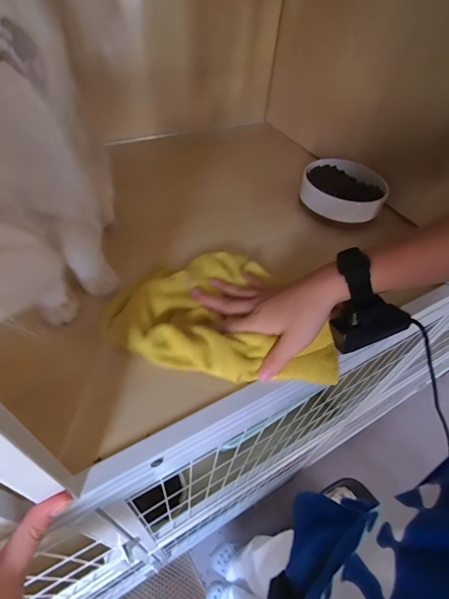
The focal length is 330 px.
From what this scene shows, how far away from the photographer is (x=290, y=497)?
57.50 inches

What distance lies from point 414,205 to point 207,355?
0.547 m

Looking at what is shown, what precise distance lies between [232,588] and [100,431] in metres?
1.000

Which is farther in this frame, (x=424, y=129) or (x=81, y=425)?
(x=424, y=129)

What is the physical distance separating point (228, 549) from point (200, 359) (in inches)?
42.55

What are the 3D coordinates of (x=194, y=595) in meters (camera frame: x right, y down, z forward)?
(-0.106, 1.055, 1.186)

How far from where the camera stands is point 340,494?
124.9cm

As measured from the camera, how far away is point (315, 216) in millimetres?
538

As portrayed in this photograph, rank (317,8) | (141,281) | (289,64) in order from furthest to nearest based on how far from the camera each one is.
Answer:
(289,64)
(317,8)
(141,281)

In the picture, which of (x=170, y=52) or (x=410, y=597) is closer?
(x=410, y=597)

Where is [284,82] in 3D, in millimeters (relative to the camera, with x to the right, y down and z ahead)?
(141, -506, 776)

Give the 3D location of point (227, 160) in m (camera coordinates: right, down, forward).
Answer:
(0.009, -0.375, 0.897)

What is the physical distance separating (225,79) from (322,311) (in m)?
0.572

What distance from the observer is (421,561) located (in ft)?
0.646

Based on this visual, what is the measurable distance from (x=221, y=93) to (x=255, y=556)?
1.027m

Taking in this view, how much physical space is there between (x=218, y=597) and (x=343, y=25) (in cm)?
145.5

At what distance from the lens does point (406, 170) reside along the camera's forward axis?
22.95 inches

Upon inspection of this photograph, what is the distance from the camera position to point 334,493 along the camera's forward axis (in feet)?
4.113

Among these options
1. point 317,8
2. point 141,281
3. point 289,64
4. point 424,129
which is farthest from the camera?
point 289,64

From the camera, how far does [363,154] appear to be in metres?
0.648

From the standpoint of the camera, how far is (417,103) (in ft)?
1.439

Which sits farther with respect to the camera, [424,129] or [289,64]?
[289,64]

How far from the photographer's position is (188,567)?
1.231m
